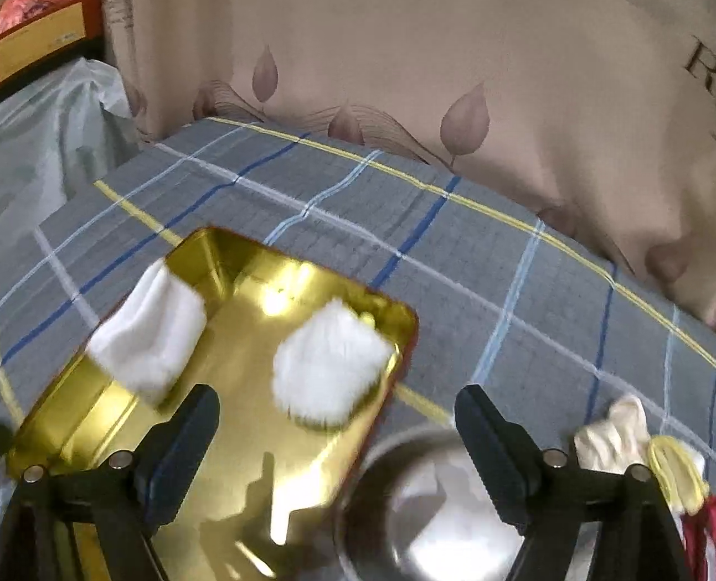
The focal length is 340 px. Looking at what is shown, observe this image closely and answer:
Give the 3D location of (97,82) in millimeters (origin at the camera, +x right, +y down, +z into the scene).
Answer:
(-600, -499, 510)

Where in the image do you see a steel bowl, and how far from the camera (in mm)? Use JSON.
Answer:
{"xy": [428, 518], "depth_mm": 134}

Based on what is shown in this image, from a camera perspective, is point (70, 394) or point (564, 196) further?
point (564, 196)

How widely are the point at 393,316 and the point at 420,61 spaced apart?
28.4 cm

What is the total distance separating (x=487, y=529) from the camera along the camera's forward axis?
12.9cm

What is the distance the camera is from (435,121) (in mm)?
344

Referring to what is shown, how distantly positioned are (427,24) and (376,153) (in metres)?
0.17

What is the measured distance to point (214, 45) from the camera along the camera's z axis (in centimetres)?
39.5

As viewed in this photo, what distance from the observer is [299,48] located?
357 mm

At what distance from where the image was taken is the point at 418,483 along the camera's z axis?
0.14 m

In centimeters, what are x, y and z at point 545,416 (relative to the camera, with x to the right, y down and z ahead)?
(13.9, 9.2, 21.1)

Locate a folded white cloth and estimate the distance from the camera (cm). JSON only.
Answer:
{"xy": [148, 335], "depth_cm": 17.7}

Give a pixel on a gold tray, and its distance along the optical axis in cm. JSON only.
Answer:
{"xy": [239, 437], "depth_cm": 18.7}

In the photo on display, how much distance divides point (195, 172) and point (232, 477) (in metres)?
0.34

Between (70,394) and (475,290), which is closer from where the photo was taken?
(70,394)

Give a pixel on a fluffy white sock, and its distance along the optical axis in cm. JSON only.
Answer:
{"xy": [330, 368], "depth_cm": 18.6}

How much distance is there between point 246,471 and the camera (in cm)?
17.4

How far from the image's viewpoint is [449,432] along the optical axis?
192 millimetres

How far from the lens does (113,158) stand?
65.0 centimetres

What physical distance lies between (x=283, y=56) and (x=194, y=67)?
174 mm

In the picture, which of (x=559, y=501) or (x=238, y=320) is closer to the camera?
(x=559, y=501)
